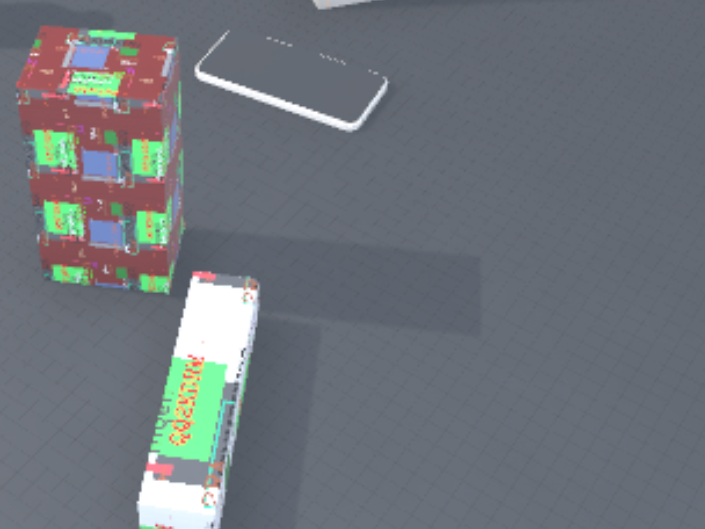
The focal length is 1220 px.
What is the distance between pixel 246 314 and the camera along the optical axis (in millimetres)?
778

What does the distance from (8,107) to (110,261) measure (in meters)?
0.218

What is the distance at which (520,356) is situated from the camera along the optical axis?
82.4 centimetres

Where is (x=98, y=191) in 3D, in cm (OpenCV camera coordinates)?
(-16.2, -4.6, 76.7)

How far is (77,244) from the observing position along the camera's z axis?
805 mm

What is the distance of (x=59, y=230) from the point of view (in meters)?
0.796

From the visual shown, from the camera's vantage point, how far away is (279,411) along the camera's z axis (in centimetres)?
77.7

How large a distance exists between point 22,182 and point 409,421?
345mm

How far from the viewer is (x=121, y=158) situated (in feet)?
2.445

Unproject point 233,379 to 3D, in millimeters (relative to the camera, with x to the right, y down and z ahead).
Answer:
(-72, 70, 742)

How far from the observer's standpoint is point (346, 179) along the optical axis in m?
0.927

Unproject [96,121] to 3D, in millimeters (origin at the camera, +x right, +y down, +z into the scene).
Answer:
(-154, -86, 724)

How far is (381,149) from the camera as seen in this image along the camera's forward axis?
0.953 m

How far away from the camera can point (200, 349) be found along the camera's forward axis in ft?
2.480
